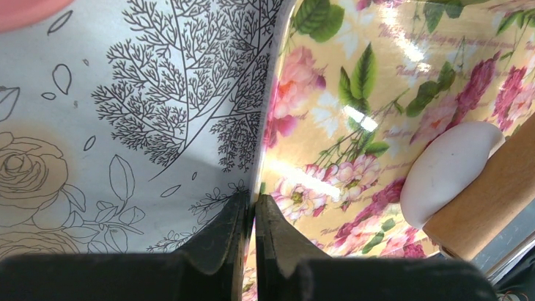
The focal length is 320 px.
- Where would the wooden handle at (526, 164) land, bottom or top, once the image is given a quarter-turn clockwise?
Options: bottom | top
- bottom
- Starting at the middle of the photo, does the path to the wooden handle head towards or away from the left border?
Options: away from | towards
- away from
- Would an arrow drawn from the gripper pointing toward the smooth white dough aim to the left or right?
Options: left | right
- right
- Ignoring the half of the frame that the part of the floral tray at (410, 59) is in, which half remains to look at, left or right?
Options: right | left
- left
